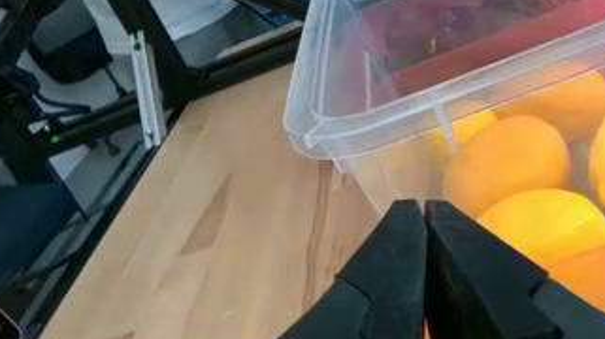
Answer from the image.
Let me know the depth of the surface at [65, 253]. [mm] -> ~583mm
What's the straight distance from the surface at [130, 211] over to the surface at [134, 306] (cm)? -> ~16.2cm
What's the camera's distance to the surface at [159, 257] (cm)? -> ~49.6cm
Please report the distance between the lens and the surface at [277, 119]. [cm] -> ~63.1cm
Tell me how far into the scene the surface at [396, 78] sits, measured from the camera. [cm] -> ~41.3cm
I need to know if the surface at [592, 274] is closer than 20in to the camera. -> Yes
